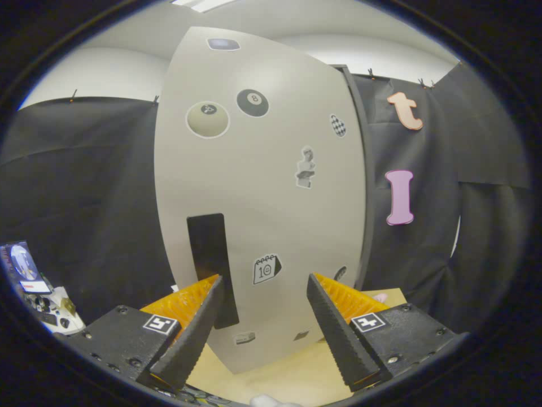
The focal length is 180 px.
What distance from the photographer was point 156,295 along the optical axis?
0.843 meters

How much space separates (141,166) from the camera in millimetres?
856

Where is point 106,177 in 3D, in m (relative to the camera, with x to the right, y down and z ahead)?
(-0.911, -0.175, 0.688)

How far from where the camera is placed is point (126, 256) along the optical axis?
0.749m

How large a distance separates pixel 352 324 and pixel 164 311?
105 millimetres

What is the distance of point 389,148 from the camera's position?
2.207ft

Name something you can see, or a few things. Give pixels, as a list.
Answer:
- stickered pale cabinet door (283, 215)

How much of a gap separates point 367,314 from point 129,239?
1125 millimetres

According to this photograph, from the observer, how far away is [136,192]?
0.832 m

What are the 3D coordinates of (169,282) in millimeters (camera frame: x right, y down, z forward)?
(-658, 598, 942)

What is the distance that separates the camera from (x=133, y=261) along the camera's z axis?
77.9 centimetres

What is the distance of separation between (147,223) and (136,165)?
40.3 centimetres

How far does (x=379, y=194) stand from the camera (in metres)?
0.718

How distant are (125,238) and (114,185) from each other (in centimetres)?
35.4

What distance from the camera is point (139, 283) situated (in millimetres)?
779
